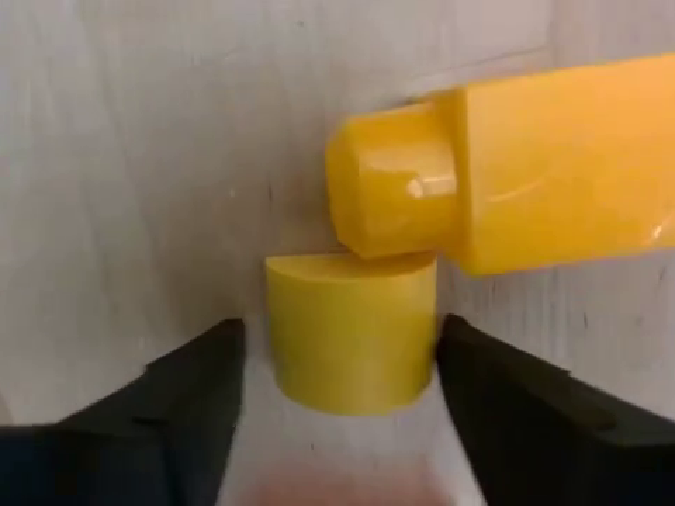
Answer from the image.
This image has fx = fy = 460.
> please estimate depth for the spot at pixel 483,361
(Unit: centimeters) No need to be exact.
9 centimeters
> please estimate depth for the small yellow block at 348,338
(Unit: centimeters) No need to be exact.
8 centimeters
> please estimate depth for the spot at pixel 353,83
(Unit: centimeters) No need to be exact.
10 centimeters
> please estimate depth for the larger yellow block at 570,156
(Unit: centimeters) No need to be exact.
7 centimeters
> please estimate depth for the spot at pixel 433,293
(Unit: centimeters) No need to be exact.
9 centimeters
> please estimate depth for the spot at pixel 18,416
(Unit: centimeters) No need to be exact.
10 centimeters
